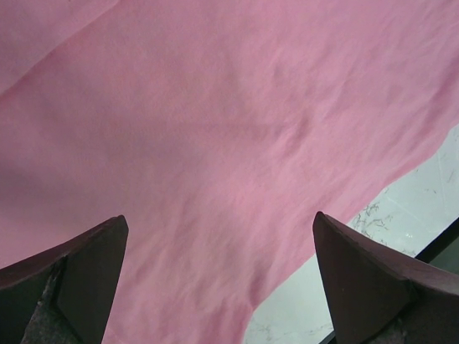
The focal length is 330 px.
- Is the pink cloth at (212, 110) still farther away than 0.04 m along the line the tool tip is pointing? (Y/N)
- Y
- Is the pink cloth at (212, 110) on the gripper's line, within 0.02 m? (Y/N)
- Y
